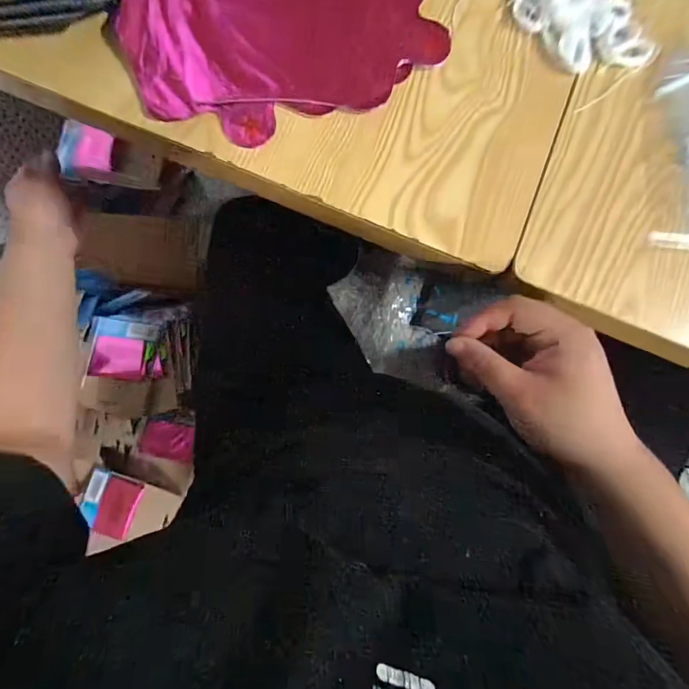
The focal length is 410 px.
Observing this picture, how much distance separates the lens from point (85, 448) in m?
0.665

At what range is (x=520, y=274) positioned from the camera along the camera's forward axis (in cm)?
33.7

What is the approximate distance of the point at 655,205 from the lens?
0.351m

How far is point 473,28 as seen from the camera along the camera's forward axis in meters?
0.351

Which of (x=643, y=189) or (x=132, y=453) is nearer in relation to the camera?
(x=643, y=189)

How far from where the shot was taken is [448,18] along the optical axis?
0.349 meters

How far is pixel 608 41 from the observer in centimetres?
35.4

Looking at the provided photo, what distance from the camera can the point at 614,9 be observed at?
356 millimetres

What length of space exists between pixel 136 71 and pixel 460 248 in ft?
1.000

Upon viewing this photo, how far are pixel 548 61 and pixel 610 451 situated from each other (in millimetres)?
325

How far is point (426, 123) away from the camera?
0.341m

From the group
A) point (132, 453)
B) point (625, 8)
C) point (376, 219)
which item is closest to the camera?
point (376, 219)

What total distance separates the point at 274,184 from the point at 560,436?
0.285 meters

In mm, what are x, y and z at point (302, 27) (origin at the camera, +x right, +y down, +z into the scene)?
(-36, -274, 331)

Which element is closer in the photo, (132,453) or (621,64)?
(621,64)

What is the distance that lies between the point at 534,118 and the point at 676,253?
0.523ft

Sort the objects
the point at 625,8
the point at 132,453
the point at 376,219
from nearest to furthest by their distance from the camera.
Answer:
1. the point at 376,219
2. the point at 625,8
3. the point at 132,453

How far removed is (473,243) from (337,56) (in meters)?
0.197

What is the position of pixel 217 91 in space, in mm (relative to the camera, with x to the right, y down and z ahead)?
(-107, -212, 320)

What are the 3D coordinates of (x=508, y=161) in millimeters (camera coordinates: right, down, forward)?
(137, -156, 346)

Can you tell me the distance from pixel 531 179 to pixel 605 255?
85 mm

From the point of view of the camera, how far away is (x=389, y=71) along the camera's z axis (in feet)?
1.105
